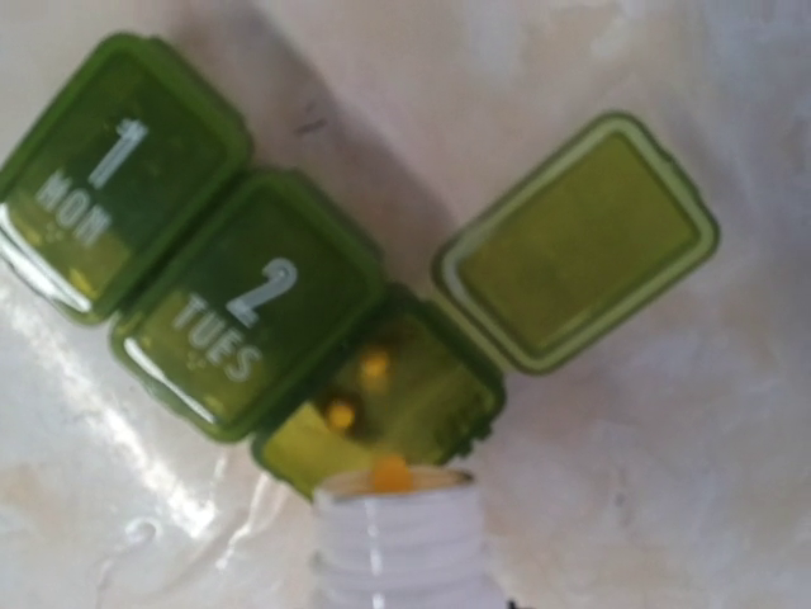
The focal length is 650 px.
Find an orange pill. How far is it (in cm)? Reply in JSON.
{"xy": [390, 476], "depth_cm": 8.7}
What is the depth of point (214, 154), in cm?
9.1
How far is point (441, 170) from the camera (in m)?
0.120
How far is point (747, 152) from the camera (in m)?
0.127
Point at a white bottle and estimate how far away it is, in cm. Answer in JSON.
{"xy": [399, 552], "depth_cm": 7.7}
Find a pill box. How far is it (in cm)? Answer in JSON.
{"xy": [241, 311], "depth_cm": 9.7}
